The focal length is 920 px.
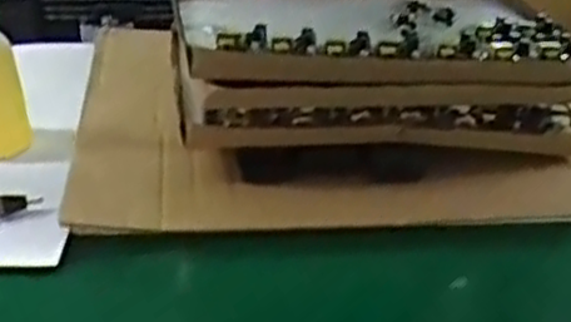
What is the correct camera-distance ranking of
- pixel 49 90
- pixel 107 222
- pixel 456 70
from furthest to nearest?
pixel 49 90 > pixel 456 70 > pixel 107 222

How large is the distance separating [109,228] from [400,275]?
0.253 metres

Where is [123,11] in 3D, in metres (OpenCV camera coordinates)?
(-0.494, -0.455, 2.805)

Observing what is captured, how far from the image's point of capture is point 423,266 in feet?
2.586

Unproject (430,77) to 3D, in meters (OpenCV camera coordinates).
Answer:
(0.124, -0.072, 0.781)

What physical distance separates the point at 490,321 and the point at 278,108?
0.983 ft

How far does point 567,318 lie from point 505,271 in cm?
10.0

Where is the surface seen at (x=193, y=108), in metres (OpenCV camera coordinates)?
(-0.075, -0.043, 0.749)

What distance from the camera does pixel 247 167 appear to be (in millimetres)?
773

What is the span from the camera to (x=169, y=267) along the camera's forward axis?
0.784m

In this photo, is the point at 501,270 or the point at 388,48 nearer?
the point at 388,48

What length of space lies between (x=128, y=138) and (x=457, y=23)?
1.105 feet

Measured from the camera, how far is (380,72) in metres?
0.764

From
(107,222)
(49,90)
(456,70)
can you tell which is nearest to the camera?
(107,222)

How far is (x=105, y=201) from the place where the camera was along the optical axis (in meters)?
0.730

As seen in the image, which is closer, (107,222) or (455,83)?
(107,222)

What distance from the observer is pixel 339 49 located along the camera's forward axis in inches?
30.20

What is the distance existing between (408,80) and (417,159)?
7.0cm

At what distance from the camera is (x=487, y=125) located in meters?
0.805

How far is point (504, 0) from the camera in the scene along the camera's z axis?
94.1 centimetres

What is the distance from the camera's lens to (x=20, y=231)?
27.19 inches

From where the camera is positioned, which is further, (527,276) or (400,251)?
(527,276)

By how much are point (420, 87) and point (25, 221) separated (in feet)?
1.127
